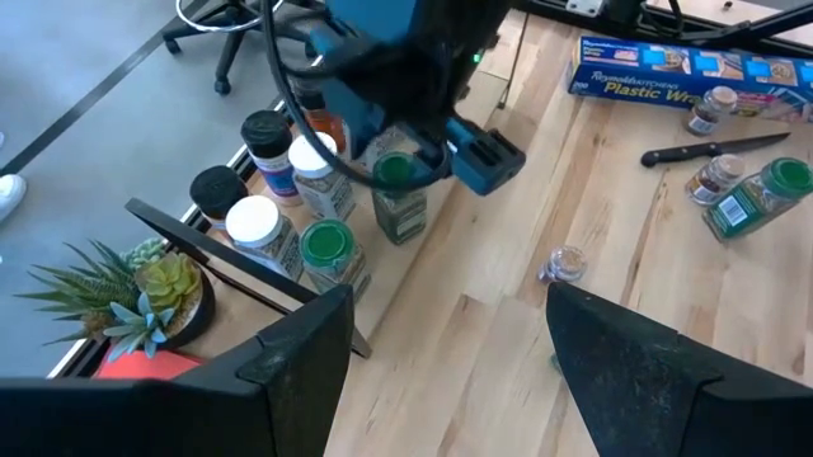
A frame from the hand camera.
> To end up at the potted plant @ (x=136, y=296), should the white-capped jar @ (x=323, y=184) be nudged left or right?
left
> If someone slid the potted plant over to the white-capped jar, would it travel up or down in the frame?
up
